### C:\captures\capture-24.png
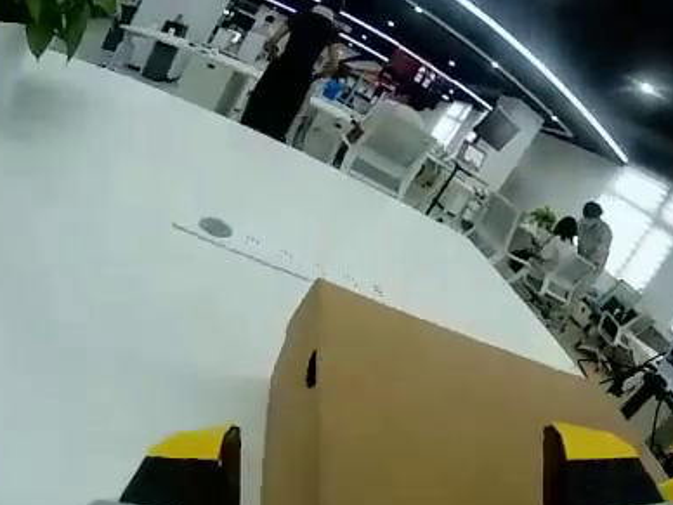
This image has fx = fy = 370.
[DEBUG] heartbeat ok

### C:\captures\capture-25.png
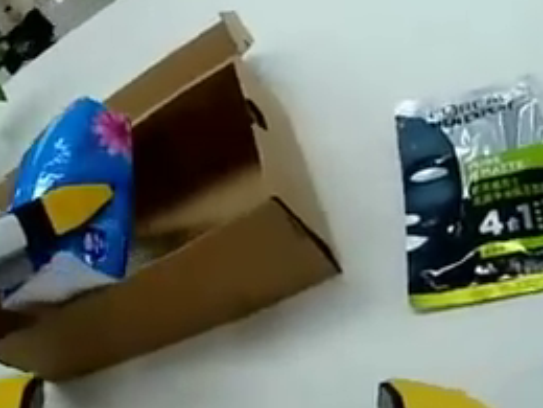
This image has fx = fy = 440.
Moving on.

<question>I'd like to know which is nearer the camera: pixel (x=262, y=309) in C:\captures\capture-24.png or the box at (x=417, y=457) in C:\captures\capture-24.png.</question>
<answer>Closer: the box at (x=417, y=457) in C:\captures\capture-24.png</answer>
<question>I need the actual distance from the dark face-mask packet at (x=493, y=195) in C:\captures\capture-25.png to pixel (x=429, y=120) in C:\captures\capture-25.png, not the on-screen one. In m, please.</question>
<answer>Roughly 0.08 meters in a straight line.</answer>
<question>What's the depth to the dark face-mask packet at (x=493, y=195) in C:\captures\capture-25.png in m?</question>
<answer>Maybe 0.25 meters.</answer>
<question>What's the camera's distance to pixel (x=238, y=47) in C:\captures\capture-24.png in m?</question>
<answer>Somewhere near 4.75 meters.</answer>
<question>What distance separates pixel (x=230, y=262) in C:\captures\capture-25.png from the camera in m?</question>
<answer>That's 0.25 meters.</answer>
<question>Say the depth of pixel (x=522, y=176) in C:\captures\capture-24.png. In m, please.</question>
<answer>5.90 meters from the camera.</answer>
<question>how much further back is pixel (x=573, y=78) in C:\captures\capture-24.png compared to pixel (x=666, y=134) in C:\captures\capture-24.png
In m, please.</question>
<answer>About 0.65 meters further away.</answer>
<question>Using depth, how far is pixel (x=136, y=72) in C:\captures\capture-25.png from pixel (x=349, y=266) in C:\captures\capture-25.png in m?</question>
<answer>About 0.52 meters, straight-line.</answer>
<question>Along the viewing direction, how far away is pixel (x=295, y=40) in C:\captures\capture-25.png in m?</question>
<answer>Roughly 0.47 meters.</answer>
